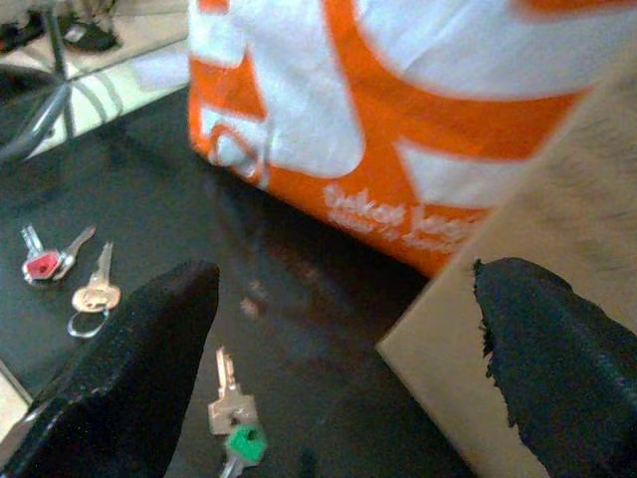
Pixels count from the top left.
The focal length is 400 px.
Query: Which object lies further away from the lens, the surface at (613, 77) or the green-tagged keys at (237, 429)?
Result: The green-tagged keys at (237, 429) are further.
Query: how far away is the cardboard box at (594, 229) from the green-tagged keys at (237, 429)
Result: About 19.4 cm.
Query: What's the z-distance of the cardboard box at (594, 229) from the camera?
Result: Somewhere near 11.9 cm.
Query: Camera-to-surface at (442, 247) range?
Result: The camera is 24.6 cm from the surface at (442, 247).
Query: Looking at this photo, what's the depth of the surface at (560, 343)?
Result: About 7.0 cm.
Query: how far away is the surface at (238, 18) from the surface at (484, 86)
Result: 14.3 cm
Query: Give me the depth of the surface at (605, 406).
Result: It's roughly 6.0 cm from the lens.
